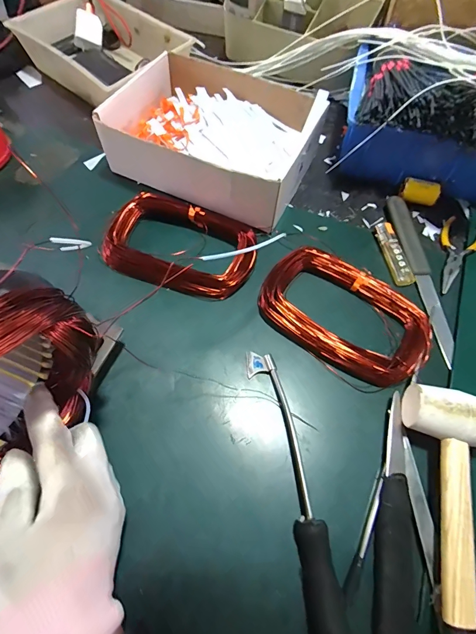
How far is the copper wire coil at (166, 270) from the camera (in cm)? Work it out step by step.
Edges: (110, 223), (252, 270)
Physical size ≈ 17.5 cm
Size in the image = √((252 - 110)² + (270 - 223)²) = 150 px
Focal length ≈ 350 px
Distance from the camera = focal length · physical size / size in the image = 350 · 17.5 / 150 = 40.8 cm
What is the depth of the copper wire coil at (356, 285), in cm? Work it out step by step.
Edges: (269, 271), (423, 364)
Physical size ≈ 19.4 cm
Size in the image = √((423 - 269)² + (364 - 271)²) = 180 px
Distance from the camera = focal length · physical size / size in the image = 350 · 19.4 / 180 = 37.7 cm
